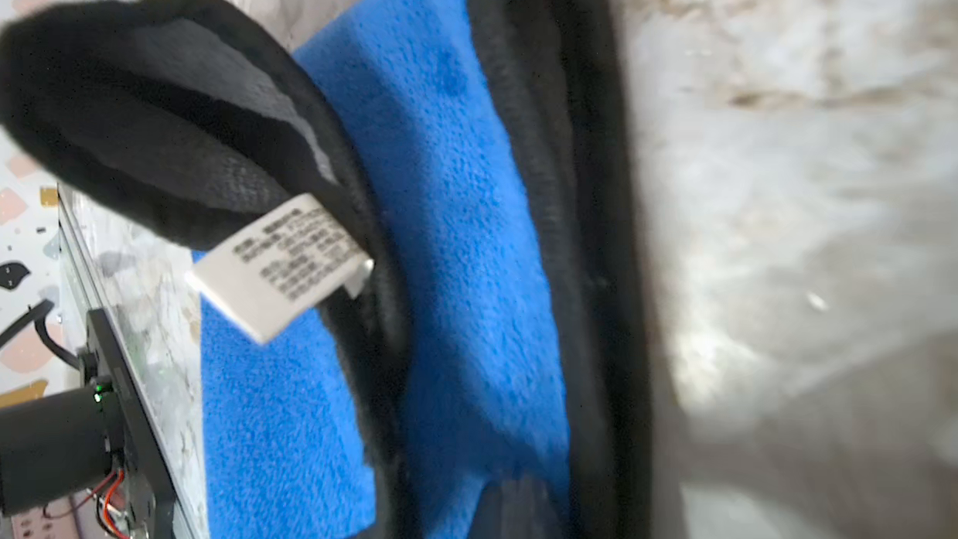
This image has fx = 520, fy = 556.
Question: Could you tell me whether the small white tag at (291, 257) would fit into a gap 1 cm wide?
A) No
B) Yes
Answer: A

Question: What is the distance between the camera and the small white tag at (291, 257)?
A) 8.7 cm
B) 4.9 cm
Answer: A

